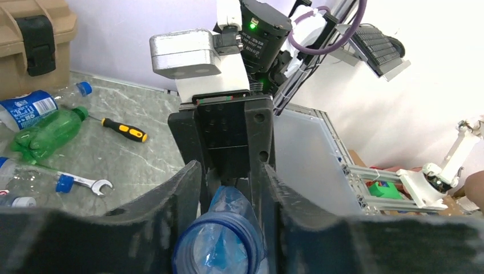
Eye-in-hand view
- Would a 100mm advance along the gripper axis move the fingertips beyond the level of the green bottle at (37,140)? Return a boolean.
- False
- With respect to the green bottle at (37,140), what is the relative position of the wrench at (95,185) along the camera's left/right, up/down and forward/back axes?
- Right by 72mm / down by 86mm / forward by 46mm
